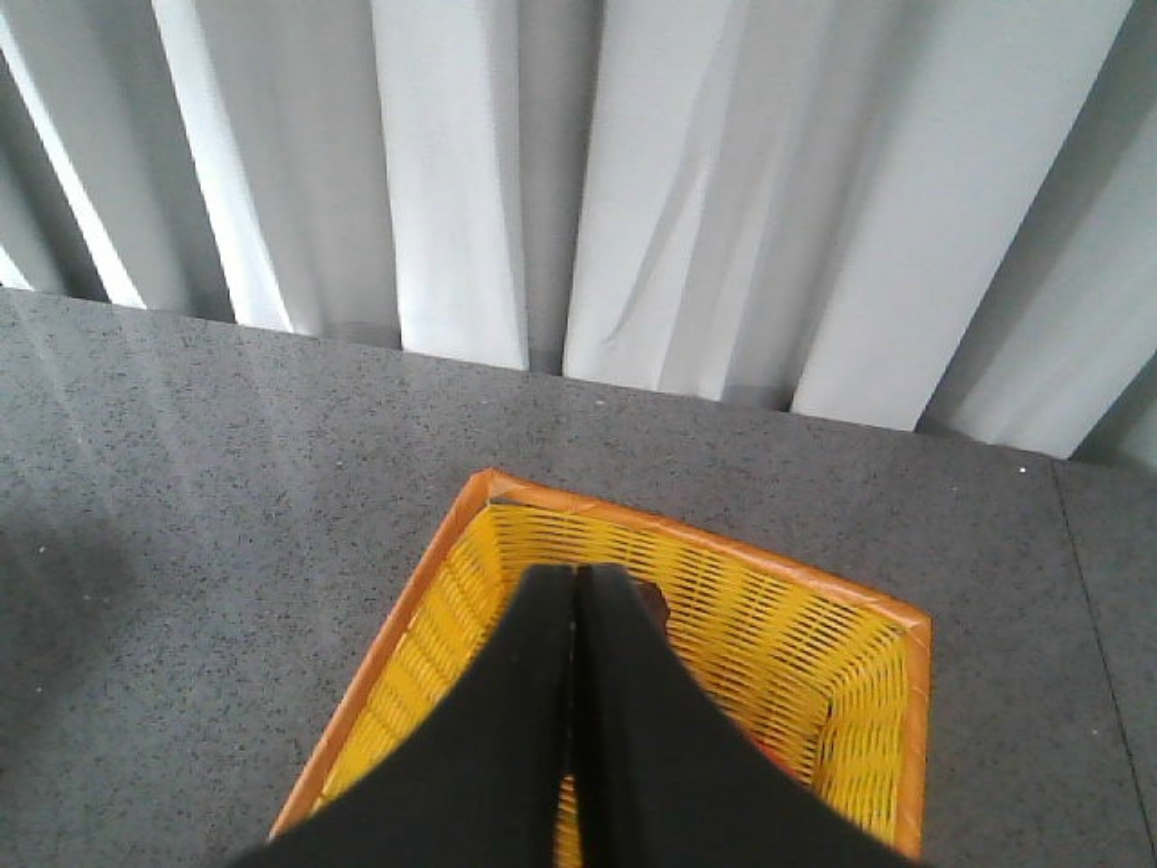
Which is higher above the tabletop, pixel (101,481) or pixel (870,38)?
pixel (870,38)

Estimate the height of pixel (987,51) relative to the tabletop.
around 30.3 cm

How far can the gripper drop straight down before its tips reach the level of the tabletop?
around 40.9 cm

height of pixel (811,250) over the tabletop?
around 13.6 cm

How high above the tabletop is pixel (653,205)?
around 18.0 cm

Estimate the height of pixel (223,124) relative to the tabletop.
around 19.0 cm

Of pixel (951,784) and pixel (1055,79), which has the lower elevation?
pixel (951,784)

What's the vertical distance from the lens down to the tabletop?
around 51.8 cm

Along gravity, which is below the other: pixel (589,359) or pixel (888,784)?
pixel (589,359)

